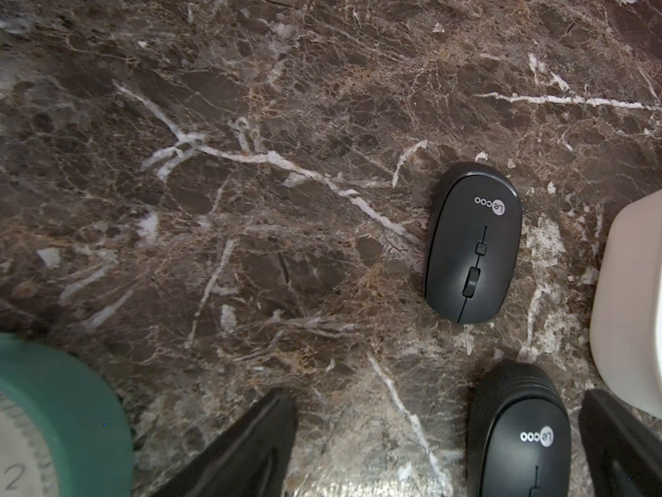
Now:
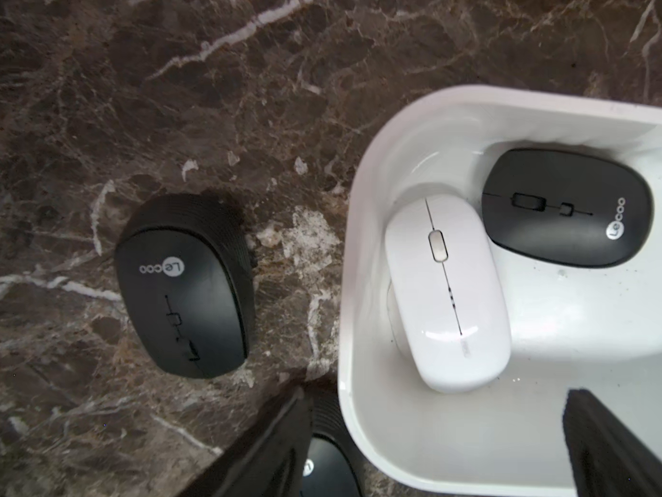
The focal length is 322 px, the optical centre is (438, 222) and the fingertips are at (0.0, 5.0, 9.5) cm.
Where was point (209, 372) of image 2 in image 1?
[463, 317]
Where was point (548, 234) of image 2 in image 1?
out of view
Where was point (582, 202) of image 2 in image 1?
out of view
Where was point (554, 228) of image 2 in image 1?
out of view
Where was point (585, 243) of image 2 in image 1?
out of view
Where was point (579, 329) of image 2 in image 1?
out of view
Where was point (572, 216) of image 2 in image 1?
out of view
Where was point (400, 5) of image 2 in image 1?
[620, 127]
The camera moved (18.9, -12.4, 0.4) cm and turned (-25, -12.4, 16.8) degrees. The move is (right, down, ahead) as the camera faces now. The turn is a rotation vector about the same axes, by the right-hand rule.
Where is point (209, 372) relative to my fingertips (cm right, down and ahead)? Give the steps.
Match in image 1: (463, 317)
Lens distortion: small
Corrected for the turn = (463, 317) rotated by (25, 12.4, -16.8) degrees = (540, 154)
Parallax in x = 540 - 209 = 331 px
Pixels from centre = 540 - 438 = 102 px
Depth = (focal length * move right - pixels from centre * move ahead) / parallax = (322 * 18.9 - 102 * 0.4) / 331 = (6085.8 - 40.8) / 331 = 6045 / 331 = 18.3 cm
Right of the camera ~ -13.0 cm
Down from the camera ~ 8.0 cm
From the fingertips = (right, down, depth) - fingertips = (-13.0, 8.0, 18.3) - (0.0, 5.0, 9.5) = (-13.0, 3.0, 8.8) cm
Between the fingers? no
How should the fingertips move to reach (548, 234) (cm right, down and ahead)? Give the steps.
Match in image 1: out of view, so can't triangulate
Depth by eye ~ 17.1 cm
Right of the camera = (x - centre x) * depth / focal length = (548 - 438) * 17.1 / 322 = 5.8 cm
Down from the camera = (y - centre y) * depth / focal length = (234 - 222) * 17.1 / 322 = 0.6 cm
From the fingertips = (right, down, depth) - fingertips = (5.8, 0.6, 17.1) - (0.0, 5.0, 9.5) = (5.8, -4.4, 7.6) cm
Between the fingers? no
